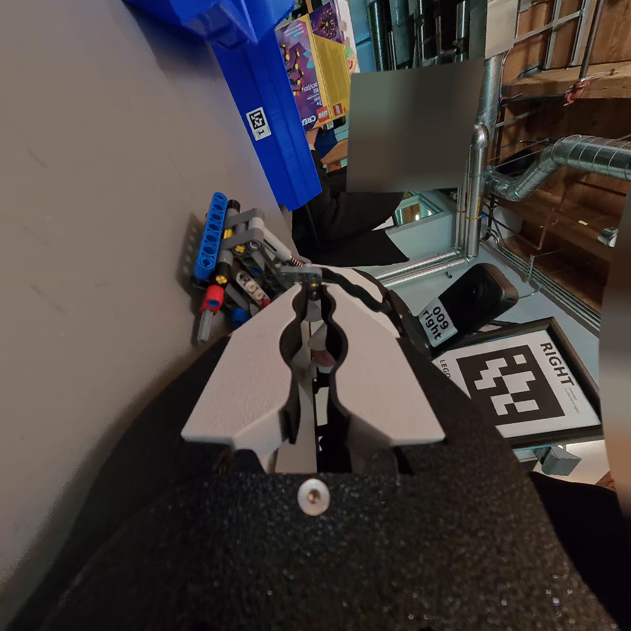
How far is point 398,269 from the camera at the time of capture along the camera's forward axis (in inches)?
157.06

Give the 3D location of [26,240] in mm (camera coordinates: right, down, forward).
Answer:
(-75, -20, 68)

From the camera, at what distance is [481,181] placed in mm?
3047

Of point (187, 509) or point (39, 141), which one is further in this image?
point (39, 141)

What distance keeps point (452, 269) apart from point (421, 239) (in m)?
0.628

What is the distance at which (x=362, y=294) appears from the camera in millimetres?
216

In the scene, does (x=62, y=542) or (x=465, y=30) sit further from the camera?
(x=465, y=30)

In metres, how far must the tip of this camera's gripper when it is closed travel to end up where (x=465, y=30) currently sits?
4.241

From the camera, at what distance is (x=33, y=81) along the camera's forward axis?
0.083m

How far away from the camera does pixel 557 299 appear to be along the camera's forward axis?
2858 mm

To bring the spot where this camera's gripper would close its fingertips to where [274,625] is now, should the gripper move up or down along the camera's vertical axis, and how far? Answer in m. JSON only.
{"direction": "down", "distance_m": 0.057}

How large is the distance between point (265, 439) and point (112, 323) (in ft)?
0.204

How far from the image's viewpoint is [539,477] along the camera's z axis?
1.038ft

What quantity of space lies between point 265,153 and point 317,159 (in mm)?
498

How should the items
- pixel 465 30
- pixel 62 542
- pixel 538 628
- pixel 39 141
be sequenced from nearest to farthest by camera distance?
pixel 538 628, pixel 62 542, pixel 39 141, pixel 465 30

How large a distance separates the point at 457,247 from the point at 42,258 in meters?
4.442

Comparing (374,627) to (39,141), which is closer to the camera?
(374,627)

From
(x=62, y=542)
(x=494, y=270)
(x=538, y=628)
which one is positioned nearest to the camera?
(x=538, y=628)

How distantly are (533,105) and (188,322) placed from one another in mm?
4585

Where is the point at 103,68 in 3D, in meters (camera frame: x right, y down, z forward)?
(-0.093, -0.108, 0.116)

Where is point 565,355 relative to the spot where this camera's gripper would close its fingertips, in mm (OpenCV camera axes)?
(525, 98, 404)

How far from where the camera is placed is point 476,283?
225 mm

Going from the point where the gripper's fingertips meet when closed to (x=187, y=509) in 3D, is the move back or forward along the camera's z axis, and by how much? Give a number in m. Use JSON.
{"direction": "back", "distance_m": 0.104}

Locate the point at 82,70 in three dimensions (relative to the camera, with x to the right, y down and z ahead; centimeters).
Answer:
(-9.2, -9.7, 10.4)

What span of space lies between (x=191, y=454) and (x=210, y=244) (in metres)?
0.094

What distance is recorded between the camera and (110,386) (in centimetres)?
7.9

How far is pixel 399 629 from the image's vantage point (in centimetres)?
3.7
